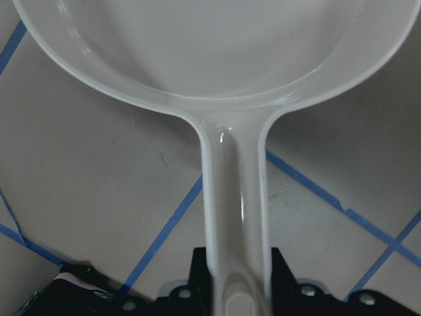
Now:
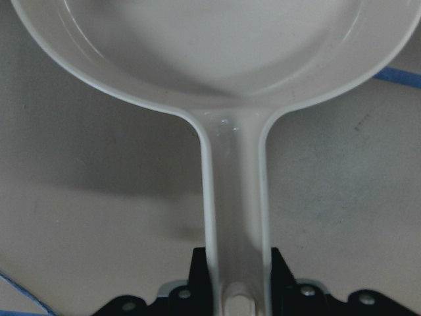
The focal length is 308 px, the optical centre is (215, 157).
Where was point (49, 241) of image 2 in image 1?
[39, 181]
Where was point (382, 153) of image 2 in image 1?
[285, 202]
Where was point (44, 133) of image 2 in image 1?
[66, 109]
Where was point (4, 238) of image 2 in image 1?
[10, 168]
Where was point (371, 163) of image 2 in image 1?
[275, 206]
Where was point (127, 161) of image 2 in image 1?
[113, 147]
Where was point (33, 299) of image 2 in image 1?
[12, 217]
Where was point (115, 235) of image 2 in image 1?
[86, 193]
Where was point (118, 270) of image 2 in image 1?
[79, 219]
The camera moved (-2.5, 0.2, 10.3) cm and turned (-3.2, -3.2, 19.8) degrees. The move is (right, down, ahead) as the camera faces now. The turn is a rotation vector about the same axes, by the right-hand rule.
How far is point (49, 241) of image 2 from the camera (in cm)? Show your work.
Same point in image 1: (39, 181)
Lens distortion: small
Without the rotation = (39, 181) rotated by (3.2, 3.2, -19.8) degrees = (77, 217)
Disparity in x = 77 − 49 = 28 px
Pixels from centre = 77 − 215 = -138 px
Depth = (focal length × move right − pixels from centre × move ahead) ÷ disparity = (308 × (-2.5) − (-138) × 10.3) ÷ 28 = (-770 − (-1421.4)) ÷ 28 = 651.4 ÷ 28 = 23.3 cm
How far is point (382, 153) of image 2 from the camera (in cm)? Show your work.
Same point in image 1: (285, 202)
Lens distortion: small
Without the rotation = (285, 202) rotated by (3.2, 3.2, -19.8) degrees = (311, 156)
Disparity in x = 311 − 382 = -71 px
Pixels from centre = 311 − 215 = 96 px
Depth = (focal length × move right − pixels from centre × move ahead) ÷ disparity = (308 × (-2.5) − 96 × 10.3) ÷ (-71) = (-770 − 988.8) ÷ (-71) = -1758.8 ÷ (-71) = 24.8 cm
